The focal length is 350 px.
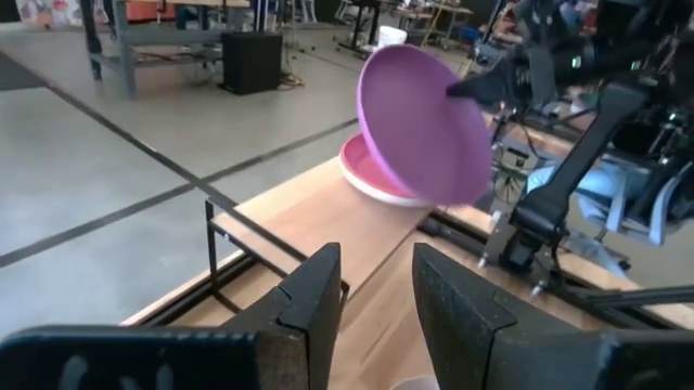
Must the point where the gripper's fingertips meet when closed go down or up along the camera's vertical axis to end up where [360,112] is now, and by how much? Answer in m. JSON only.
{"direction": "up", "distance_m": 0.104}

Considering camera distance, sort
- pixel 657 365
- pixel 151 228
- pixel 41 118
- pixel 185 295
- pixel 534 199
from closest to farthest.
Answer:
pixel 657 365, pixel 185 295, pixel 534 199, pixel 151 228, pixel 41 118

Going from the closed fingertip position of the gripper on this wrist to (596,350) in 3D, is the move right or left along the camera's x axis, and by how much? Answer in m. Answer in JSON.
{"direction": "right", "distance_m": 0.018}

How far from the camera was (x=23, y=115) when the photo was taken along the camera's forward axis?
2508mm

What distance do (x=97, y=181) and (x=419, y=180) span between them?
2313 mm

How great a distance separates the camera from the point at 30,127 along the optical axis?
2.395 m

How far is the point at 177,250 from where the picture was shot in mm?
1732

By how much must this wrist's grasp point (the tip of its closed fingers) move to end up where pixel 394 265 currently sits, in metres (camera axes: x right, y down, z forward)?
(0.073, 0.106, 0.538)

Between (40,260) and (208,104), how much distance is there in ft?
6.998

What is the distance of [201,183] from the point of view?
2.248 metres

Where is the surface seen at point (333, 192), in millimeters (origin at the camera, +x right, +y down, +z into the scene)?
(-24, -9, 539)

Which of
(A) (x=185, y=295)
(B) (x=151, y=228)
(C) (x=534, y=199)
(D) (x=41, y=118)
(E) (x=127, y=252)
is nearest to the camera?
(A) (x=185, y=295)

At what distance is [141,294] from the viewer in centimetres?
148.7

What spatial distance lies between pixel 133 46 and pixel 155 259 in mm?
2261

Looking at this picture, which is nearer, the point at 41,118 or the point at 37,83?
the point at 41,118

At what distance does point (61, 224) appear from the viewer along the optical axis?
1.725 meters

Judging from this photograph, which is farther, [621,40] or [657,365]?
[621,40]

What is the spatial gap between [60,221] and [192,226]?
619 millimetres

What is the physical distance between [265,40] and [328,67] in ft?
5.660

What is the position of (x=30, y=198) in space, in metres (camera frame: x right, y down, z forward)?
(-1.683, 0.005, 1.835)

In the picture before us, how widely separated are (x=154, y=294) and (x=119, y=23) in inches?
96.12

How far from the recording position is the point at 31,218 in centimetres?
172.3

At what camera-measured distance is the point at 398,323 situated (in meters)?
0.541

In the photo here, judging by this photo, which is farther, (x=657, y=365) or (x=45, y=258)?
(x=45, y=258)

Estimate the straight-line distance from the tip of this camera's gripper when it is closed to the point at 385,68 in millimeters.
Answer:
330

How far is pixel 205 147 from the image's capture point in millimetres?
2633

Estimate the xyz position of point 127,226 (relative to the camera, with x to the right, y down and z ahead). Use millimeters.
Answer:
(-1146, 150, 1800)
